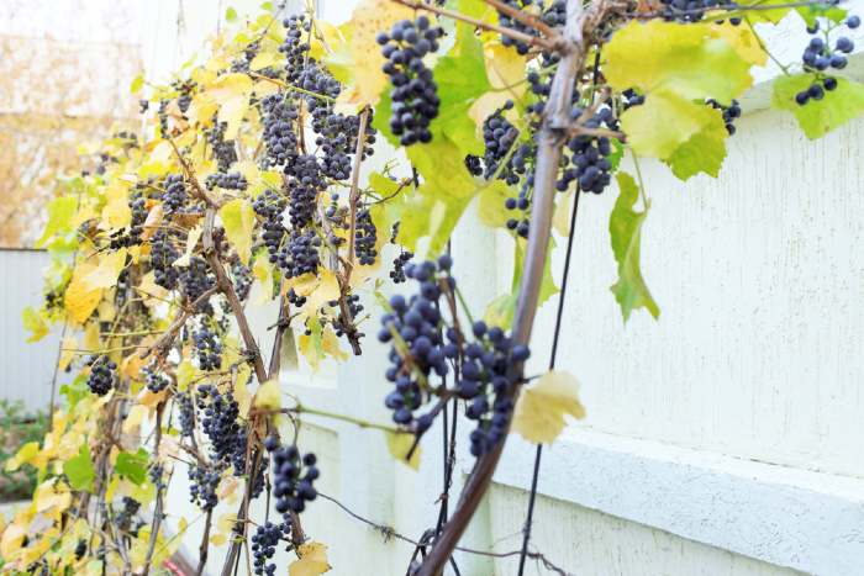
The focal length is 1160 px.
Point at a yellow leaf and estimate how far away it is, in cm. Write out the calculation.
Location: (547, 407)
Endpoints: (522, 437), (574, 378)
Size in pixels = √((574 − 522)² + (437 − 378)²) = 79 px
True size ≈ 5.8 cm
Depth = focal length × true size / size in pixels = 1160 × 5.8 / 79 = 85.2 cm
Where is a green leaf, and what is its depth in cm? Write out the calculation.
Location: (630, 249)
Endpoints: (622, 173), (626, 321)
Size in pixels = √((626 − 622)² + (321 − 173)²) = 148 px
True size ≈ 13.1 cm
Depth = focal length × true size / size in pixels = 1160 × 13.1 / 148 = 102.7 cm
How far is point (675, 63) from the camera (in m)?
0.911
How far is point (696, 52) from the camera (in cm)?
90.2
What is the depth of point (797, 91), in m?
1.147
